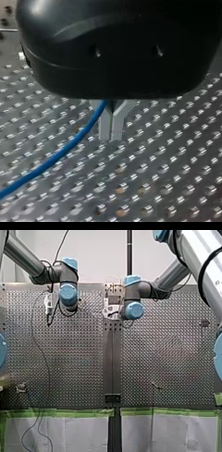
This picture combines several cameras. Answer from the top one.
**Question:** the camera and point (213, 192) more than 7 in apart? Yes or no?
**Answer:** Yes.

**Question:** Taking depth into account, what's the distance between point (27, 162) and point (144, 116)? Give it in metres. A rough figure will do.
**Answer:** 0.13

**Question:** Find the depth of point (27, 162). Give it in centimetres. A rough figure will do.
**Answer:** 26

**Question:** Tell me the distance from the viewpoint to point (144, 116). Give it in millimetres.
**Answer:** 306

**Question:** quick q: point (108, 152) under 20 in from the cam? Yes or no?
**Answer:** Yes.

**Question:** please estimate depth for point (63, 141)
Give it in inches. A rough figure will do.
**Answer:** 11

